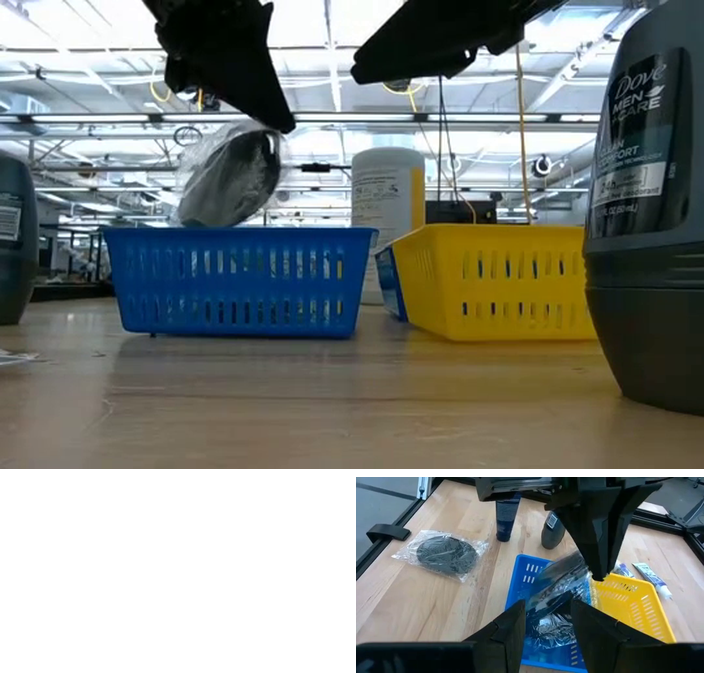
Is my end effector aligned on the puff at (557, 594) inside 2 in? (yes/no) Yes.
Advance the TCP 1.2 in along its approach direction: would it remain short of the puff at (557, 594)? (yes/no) Yes.
